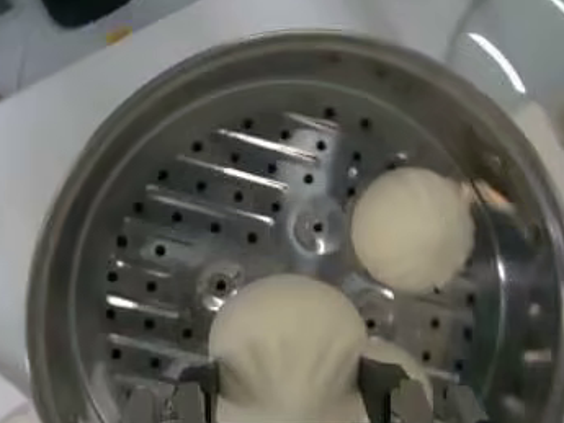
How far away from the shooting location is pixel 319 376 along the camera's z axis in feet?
0.707

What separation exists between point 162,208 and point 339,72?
0.134m

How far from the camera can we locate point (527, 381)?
0.317 meters

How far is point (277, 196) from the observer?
0.346 meters

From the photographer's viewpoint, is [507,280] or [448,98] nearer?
[448,98]

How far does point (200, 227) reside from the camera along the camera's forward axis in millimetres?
338

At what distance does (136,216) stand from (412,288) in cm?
17.6

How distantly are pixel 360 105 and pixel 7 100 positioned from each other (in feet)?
1.024

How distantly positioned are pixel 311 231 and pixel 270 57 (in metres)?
0.112

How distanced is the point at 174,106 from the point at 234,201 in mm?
70

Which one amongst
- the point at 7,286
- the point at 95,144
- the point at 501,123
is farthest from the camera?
the point at 7,286

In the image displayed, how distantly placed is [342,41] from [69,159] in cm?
29.0

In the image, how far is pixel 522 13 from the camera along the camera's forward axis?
53.5 centimetres

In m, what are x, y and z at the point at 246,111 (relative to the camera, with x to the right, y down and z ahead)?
(-0.023, -0.062, 0.342)

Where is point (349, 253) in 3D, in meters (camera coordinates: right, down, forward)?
(0.043, 0.028, 0.351)

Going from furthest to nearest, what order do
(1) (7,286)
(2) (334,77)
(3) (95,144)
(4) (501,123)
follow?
(1) (7,286), (2) (334,77), (4) (501,123), (3) (95,144)

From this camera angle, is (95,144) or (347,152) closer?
(95,144)

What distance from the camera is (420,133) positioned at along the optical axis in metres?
0.354

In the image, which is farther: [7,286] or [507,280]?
[7,286]

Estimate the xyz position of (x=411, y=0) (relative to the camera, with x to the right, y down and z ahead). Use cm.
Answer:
(12.1, -19.8, 52.7)

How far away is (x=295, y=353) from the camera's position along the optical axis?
0.218 m

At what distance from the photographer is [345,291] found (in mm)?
349

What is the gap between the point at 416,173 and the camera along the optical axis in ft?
1.095
